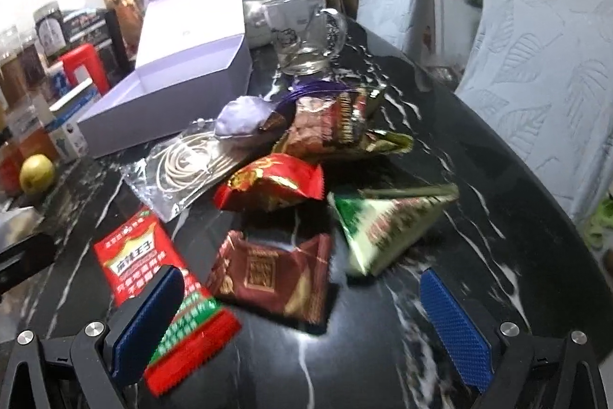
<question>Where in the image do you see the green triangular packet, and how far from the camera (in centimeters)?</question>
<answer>column 383, row 223, 13.4 cm</answer>
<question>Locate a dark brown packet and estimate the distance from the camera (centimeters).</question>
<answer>column 269, row 274, 13.3 cm</answer>
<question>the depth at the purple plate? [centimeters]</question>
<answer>not in view</answer>
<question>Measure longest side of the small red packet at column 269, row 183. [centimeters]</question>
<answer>6.8 cm</answer>
